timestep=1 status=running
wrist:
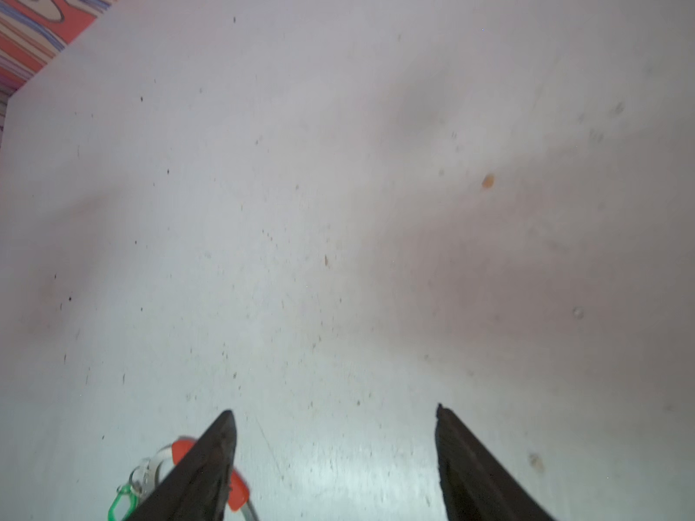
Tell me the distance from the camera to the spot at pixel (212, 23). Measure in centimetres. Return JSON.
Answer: {"estimate_cm": 30.4}
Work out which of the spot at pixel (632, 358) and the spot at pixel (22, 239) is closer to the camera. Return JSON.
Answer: {"estimate": "spot at pixel (632, 358)"}
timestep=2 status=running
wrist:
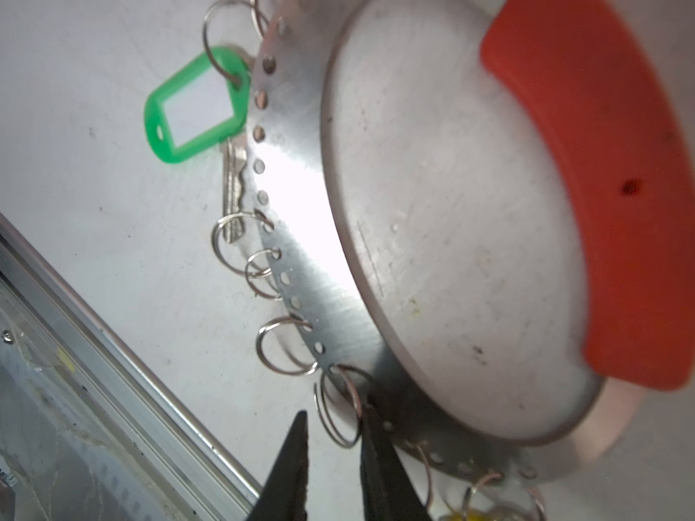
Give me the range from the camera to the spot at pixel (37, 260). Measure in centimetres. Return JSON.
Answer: {"estimate_cm": 15.6}
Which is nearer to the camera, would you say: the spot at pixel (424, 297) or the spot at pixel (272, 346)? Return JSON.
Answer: {"estimate": "spot at pixel (424, 297)"}
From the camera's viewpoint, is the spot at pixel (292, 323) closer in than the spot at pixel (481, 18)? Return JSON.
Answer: {"estimate": false}
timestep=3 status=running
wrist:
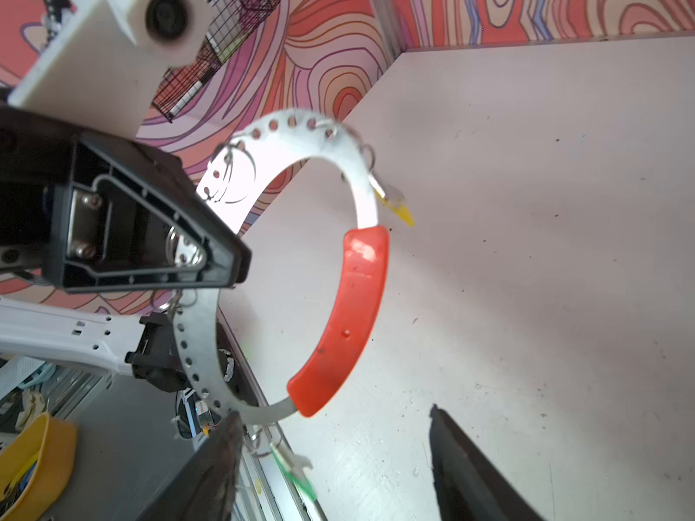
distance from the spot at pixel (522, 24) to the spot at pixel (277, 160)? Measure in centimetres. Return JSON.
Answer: {"estimate_cm": 67.5}
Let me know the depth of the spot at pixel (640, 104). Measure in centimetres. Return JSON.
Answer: {"estimate_cm": 38.7}
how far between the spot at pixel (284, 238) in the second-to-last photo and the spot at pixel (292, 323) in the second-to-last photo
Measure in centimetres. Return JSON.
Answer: {"estimate_cm": 3.0}
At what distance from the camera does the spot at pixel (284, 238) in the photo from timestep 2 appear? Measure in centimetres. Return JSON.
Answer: {"estimate_cm": 8.9}
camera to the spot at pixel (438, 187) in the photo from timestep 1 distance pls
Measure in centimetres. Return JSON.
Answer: {"estimate_cm": 18.5}
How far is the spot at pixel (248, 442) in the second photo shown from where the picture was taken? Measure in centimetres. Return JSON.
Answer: {"estimate_cm": 13.0}
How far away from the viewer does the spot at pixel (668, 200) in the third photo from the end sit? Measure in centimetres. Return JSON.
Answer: {"estimate_cm": 14.3}
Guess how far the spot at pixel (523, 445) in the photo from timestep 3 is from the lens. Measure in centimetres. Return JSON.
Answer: {"estimate_cm": 27.2}
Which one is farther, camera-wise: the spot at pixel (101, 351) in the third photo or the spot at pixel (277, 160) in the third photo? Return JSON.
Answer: {"estimate": "spot at pixel (101, 351) in the third photo"}
